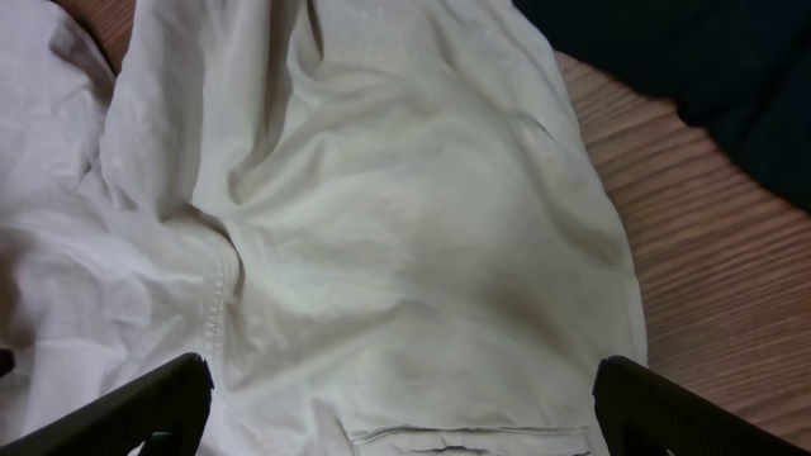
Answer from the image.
Should you shift left or right to be lined up with the black garment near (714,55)?
[A] right
[B] left
Answer: A
How much up or down, in tool terms, separates the jaws' aim from the black garment?
[A] up 6.5 cm
[B] down 6.5 cm
Answer: A
